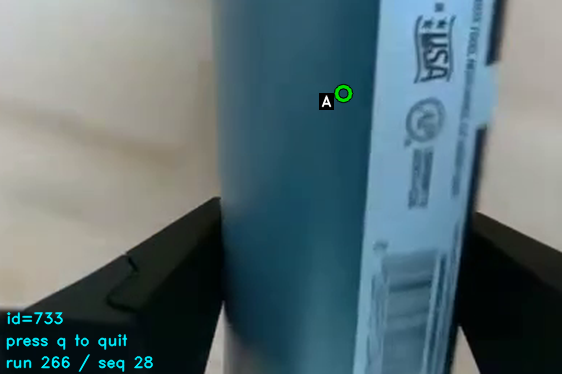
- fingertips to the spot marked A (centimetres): 5.7
